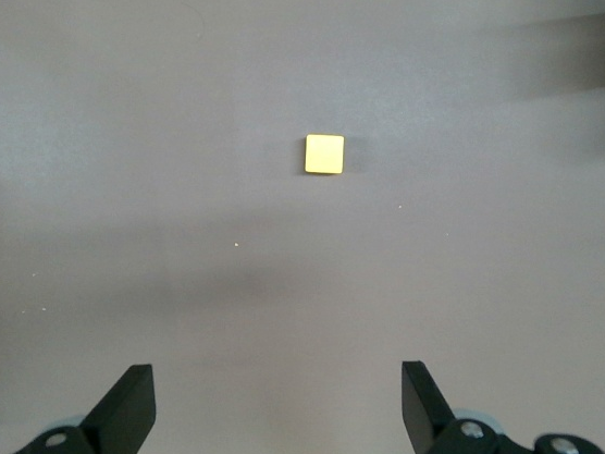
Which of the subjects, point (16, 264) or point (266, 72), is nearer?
point (266, 72)

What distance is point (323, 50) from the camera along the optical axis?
578 millimetres

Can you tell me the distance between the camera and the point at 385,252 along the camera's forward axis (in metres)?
0.62

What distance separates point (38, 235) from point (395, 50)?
587 millimetres

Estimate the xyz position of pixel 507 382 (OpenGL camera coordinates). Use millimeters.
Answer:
(321, -244, -657)

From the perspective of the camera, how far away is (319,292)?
25.09 inches

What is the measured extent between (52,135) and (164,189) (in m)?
0.18

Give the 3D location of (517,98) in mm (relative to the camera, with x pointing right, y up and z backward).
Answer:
(303, 181, -583)

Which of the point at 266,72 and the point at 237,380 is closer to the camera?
the point at 266,72

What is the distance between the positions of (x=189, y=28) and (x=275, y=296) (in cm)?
40.2

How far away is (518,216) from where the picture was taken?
0.61 metres

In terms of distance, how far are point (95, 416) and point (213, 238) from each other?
51.6 centimetres

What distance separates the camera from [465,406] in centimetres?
66.5

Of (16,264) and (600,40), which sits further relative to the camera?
(16,264)

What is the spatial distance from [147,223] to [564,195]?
61.2 cm

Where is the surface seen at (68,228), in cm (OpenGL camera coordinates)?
(-34.9, -0.2, -62.7)

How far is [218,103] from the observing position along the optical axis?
0.59m

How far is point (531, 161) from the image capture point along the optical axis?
0.60m

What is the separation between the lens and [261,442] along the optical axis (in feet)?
2.24

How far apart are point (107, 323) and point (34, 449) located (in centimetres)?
60.8

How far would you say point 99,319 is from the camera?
2.135 ft
